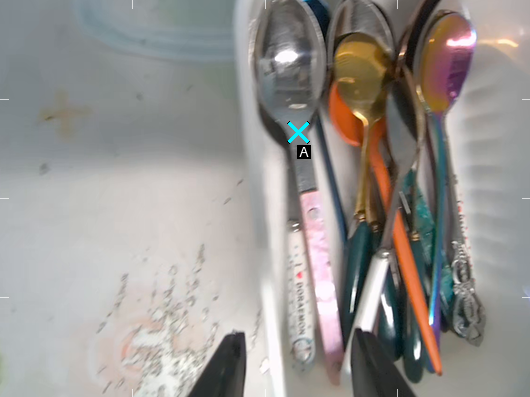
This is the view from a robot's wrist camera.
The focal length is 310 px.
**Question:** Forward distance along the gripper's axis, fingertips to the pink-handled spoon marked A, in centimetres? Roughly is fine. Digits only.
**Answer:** 10

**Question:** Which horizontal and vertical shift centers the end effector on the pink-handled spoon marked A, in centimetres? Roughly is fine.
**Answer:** left 0; up 2

